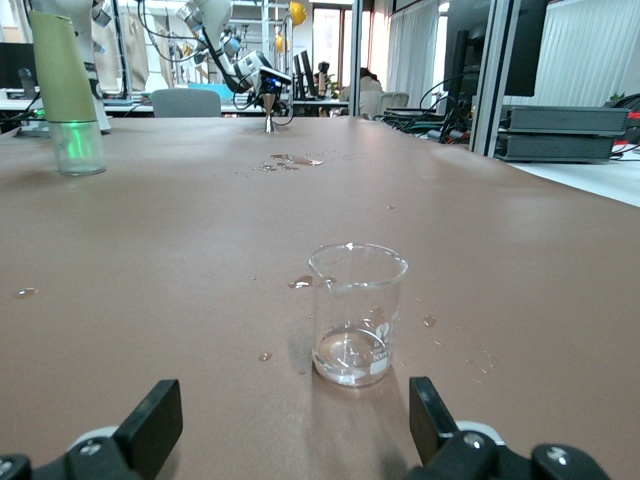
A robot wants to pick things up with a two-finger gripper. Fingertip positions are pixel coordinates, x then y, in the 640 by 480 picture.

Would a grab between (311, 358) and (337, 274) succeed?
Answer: Yes

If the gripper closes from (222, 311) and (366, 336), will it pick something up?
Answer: No

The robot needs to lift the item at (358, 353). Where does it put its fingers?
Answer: [[289, 306], [420, 317]]

